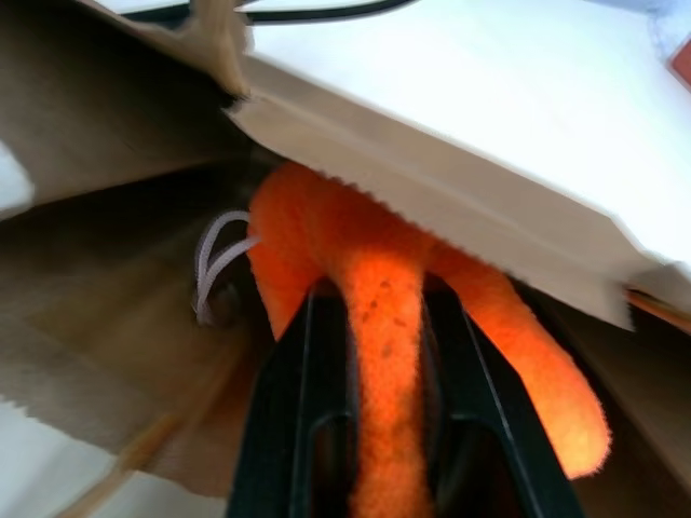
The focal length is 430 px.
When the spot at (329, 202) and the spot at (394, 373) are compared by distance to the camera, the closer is the spot at (394, 373).
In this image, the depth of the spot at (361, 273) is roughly 71 millimetres.
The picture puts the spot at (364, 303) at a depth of 69 millimetres.
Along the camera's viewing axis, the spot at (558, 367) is 87 millimetres out.
